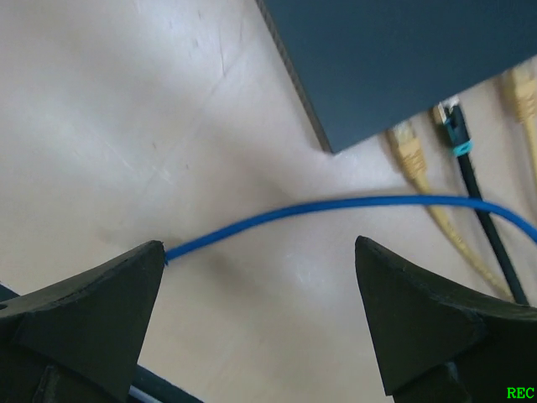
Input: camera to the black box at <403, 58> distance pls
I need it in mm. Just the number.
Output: 173
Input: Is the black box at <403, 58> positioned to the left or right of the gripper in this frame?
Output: right
